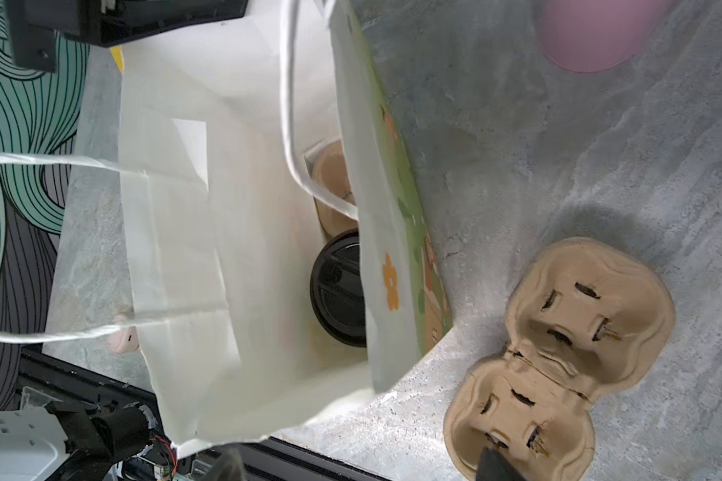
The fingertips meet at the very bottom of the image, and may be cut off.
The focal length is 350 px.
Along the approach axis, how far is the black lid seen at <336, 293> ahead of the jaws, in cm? Approx. 17.1 cm
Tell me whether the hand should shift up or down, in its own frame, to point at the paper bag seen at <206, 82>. Up
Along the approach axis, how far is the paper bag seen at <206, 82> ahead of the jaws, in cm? Approx. 19.5 cm
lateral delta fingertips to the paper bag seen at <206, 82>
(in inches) Left 3.8 in
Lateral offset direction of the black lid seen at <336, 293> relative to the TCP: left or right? Left
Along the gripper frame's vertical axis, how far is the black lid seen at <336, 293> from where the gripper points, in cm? Down 4.7 cm
